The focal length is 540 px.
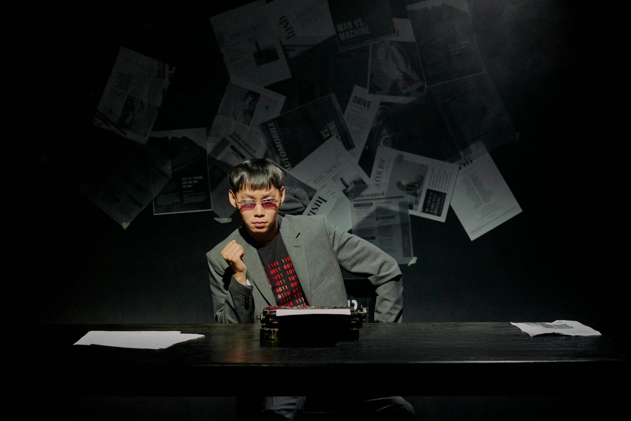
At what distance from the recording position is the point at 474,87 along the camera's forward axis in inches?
98.2

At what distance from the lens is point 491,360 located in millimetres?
1280

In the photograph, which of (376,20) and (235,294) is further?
(376,20)

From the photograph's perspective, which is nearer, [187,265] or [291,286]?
[291,286]

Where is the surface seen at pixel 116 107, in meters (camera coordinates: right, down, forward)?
(-0.92, -0.48, 2.53)

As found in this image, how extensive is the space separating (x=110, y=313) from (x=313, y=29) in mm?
1653

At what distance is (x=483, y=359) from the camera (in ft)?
4.23

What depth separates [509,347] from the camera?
1.42 meters

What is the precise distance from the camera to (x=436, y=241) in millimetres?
2552

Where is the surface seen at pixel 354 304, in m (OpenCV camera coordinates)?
(0.16, 0.38, 2.19)

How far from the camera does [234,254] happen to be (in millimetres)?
1923

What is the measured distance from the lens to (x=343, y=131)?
2.53m

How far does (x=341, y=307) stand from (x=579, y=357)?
64 centimetres

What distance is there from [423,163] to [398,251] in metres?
0.43

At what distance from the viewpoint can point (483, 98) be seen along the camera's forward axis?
2.50 m

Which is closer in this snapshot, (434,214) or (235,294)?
(235,294)

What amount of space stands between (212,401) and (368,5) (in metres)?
2.01

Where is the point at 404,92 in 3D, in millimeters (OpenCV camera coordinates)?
(413, -547, 2513)

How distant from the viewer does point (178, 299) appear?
102 inches

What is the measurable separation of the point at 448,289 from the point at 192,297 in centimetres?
122

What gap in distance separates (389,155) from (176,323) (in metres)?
1.22
